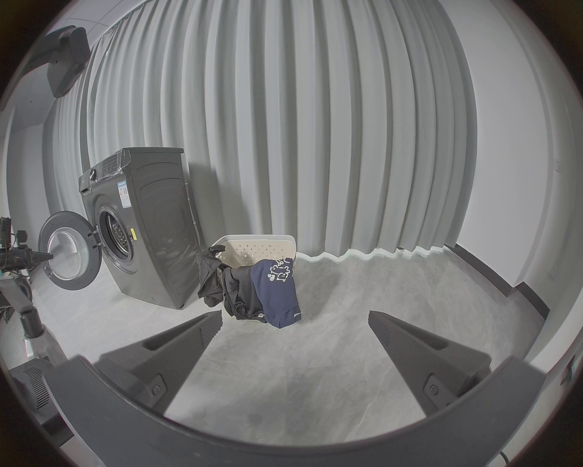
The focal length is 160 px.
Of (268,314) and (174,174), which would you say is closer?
(268,314)

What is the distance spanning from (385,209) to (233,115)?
1230 millimetres

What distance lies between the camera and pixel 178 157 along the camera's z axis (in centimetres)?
71.9

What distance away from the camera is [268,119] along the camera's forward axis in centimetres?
83.9

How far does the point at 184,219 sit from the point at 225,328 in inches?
25.01

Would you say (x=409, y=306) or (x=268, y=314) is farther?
(x=409, y=306)

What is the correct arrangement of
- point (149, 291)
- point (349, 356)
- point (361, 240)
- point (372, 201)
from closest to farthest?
point (349, 356), point (149, 291), point (372, 201), point (361, 240)

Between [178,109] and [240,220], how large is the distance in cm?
93.7

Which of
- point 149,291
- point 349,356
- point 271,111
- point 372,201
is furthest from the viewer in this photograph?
point 372,201

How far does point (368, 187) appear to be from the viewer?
0.98 m

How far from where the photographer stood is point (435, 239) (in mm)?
1113

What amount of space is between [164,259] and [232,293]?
0.42 m

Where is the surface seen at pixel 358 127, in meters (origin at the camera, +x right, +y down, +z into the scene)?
(0.411, -0.651, 0.824)

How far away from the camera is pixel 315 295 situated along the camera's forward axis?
85.3cm

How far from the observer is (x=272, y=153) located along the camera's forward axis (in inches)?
36.16

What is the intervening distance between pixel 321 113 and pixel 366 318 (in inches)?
45.04

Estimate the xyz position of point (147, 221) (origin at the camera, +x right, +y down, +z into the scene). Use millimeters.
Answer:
(-635, -54, 549)

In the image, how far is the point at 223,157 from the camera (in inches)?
35.47

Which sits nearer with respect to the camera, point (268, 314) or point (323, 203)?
point (268, 314)

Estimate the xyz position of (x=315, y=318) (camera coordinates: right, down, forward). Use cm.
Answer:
(11.6, 41.5, 71.2)

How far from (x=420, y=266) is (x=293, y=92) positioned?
149.8cm

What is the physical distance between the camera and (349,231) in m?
1.11

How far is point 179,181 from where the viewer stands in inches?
29.74
